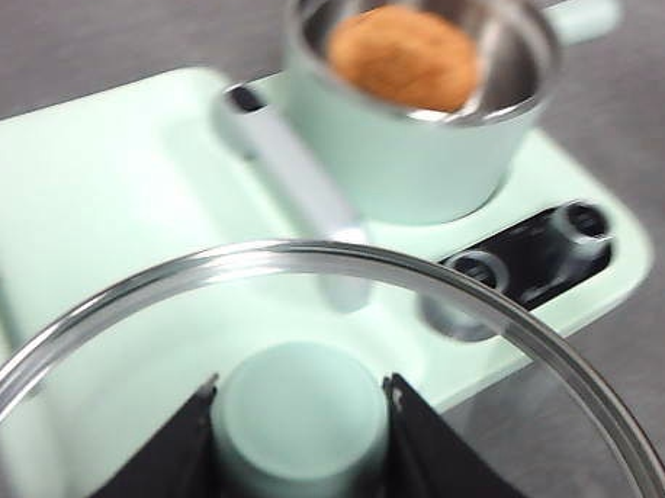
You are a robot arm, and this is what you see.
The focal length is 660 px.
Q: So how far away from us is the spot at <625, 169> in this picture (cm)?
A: The spot at <625, 169> is at a depth of 53.5 centimetres.
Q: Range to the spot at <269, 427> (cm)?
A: The spot at <269, 427> has a depth from the camera of 10.2 centimetres.
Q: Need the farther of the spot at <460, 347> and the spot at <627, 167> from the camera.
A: Of the spot at <460, 347> and the spot at <627, 167>, the more distant from the viewpoint is the spot at <627, 167>.
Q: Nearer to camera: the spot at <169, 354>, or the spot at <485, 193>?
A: Of the spot at <169, 354> and the spot at <485, 193>, the shallower in depth is the spot at <169, 354>.
